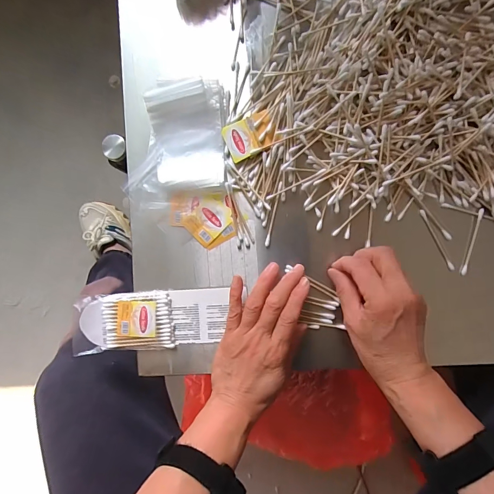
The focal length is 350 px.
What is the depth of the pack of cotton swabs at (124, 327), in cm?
39.3
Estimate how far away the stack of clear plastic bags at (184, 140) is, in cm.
38.3
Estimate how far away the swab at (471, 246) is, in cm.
36.8
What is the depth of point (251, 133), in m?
0.38
